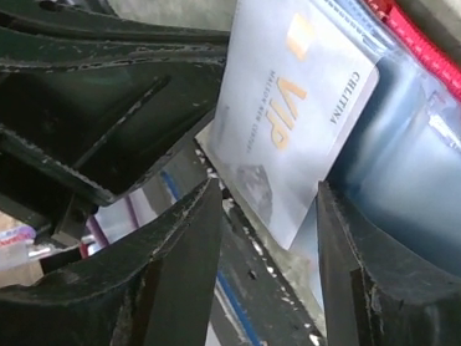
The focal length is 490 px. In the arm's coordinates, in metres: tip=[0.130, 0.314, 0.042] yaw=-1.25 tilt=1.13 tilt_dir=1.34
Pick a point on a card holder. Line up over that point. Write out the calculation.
Card holder: pixel (421, 174)
Spot straight below the gripper: (300, 181)
Offset right in the picture ≈ 0.042 m
Offset up in the picture ≈ 0.020 m
Picture right, in the arm's axes = (cos(yaw), sin(yaw)) = (cos(-1.25), sin(-1.25)) = (0.315, -0.949)
Picture up, in the arm's axes = (-sin(yaw), cos(yaw)) = (0.949, 0.315)
Move = offset right × picture right + offset up × picture up = 0.042 × (0.315, -0.949) + 0.020 × (0.949, 0.315) = (0.032, -0.034) m
New position = tip + move = (0.130, 0.314) + (0.032, -0.034) = (0.162, 0.280) m
Distance to move = √(0.032² + (-0.034)²) = 0.047 m
Lined up before moving (within 0.02 m)? 0.047 ≥ 0.02, so no
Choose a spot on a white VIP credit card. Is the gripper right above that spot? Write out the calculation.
White VIP credit card: pixel (297, 82)
Spot straight below the gripper: (300, 181)
Offset right in the picture ≈ 0.000 m
Offset up in the picture ≈ 0.033 m
Picture right, in the arm's axes = (cos(yaw), sin(yaw)) = (cos(-1.25), sin(-1.25)) = (0.315, -0.949)
Picture up, in the arm's axes = (-sin(yaw), cos(yaw)) = (0.949, 0.315)
Move = offset right × picture right + offset up × picture up = 0.000 × (0.315, -0.949) + 0.033 × (0.949, 0.315) = (0.031, 0.010) m
New position = tip + move = (0.130, 0.314) + (0.031, 0.010) = (0.161, 0.324) m
Distance to move = √(0.031² + 0.010²) = 0.033 m
Lined up (within 0.02 m)? 0.033 ≥ 0.02, so no
